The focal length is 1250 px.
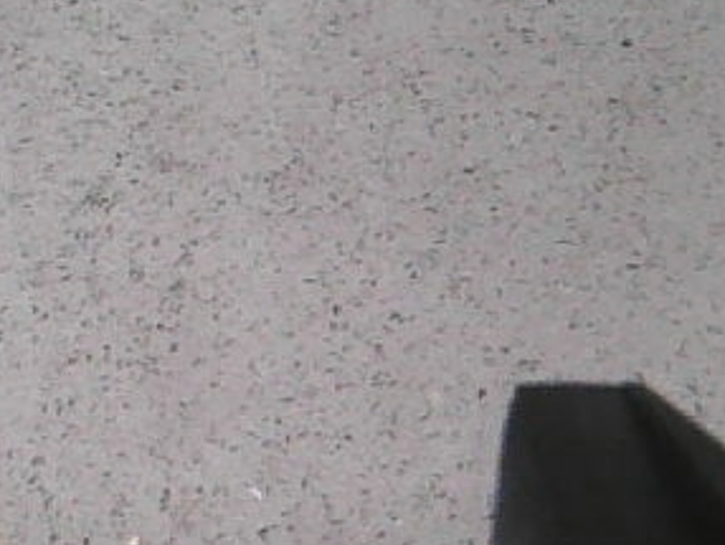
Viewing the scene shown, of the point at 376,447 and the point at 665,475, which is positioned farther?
the point at 376,447

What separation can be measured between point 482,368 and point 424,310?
0.82 inches

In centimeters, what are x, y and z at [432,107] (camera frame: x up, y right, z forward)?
(4.8, 2.0, 36.7)

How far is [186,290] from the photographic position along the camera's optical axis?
12.72 inches

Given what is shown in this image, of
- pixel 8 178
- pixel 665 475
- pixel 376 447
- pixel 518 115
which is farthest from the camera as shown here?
pixel 518 115

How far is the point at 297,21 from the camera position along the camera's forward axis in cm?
37.9

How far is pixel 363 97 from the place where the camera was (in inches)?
14.40

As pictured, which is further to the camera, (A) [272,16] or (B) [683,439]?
(A) [272,16]

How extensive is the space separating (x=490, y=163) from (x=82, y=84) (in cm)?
12.0

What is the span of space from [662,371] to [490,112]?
0.089 metres

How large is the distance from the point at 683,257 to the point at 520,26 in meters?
0.090

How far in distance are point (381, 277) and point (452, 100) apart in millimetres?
67

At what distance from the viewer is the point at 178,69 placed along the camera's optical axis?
0.364 metres

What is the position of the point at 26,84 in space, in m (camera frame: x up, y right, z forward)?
(0.054, -0.098, 0.354)

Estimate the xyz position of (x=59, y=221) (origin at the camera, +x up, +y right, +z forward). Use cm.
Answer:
(1.3, -8.1, 33.0)

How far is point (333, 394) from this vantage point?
0.313 meters

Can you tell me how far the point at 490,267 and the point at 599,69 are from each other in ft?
0.271

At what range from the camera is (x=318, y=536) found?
0.293 m

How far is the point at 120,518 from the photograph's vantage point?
28.9 centimetres

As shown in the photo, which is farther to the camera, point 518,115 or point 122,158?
point 518,115

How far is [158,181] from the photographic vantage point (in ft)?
1.118

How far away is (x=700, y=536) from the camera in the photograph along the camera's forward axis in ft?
0.304

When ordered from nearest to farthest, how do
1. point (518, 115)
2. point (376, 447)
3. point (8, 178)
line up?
point (376, 447)
point (8, 178)
point (518, 115)
